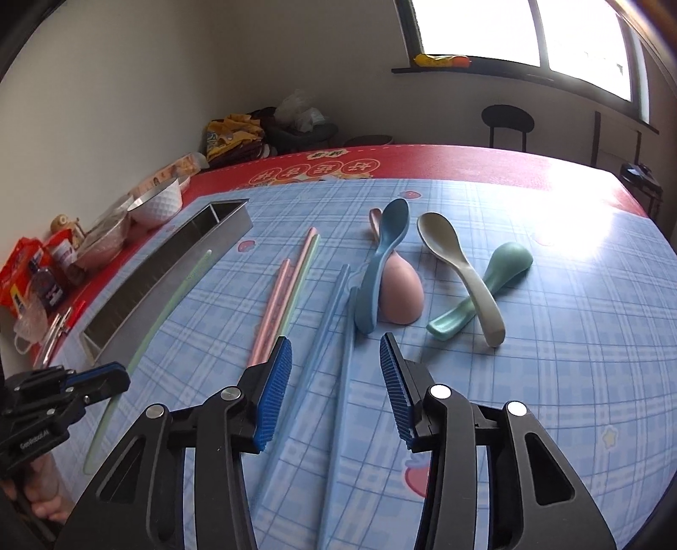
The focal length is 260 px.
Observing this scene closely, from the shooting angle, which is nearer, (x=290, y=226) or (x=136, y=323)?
(x=136, y=323)

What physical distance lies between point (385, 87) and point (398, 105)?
10.6 cm

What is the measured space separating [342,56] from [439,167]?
39.72 inches

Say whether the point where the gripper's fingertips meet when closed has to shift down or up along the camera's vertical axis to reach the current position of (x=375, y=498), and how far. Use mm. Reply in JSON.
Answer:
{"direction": "down", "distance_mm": 79}

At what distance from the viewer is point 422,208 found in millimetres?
293

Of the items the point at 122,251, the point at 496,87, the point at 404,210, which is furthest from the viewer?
the point at 496,87

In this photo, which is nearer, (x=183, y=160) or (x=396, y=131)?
(x=183, y=160)

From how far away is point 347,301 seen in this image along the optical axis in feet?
0.699

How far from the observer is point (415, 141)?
1.071m

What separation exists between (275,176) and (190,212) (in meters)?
0.198

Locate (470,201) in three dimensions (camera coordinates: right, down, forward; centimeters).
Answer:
(17.2, -10.1, 28.8)

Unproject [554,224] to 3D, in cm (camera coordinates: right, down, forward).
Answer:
(26.3, -6.8, 22.3)

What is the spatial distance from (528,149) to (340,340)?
130.1 centimetres

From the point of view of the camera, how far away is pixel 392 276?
0.194 meters

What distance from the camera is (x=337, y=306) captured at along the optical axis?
209 millimetres

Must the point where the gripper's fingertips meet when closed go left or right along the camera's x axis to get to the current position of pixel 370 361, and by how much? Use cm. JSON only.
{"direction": "right", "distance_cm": 2.3}

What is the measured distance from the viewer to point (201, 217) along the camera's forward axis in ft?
1.160

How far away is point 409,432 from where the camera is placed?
0.065 m

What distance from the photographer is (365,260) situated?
0.246 metres

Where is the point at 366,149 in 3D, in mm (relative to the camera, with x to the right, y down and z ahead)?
(70, -285, 515)

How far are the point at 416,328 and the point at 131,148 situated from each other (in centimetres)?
104.8

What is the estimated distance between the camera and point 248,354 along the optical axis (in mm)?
193

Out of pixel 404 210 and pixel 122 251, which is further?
pixel 122 251

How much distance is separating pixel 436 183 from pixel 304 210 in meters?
0.193

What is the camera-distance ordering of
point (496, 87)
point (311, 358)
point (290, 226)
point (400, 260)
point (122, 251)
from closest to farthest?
1. point (311, 358)
2. point (400, 260)
3. point (290, 226)
4. point (122, 251)
5. point (496, 87)

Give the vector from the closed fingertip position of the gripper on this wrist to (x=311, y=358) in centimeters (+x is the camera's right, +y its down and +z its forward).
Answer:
(-1.7, 1.8, 4.8)

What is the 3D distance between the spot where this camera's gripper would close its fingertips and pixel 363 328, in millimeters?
56
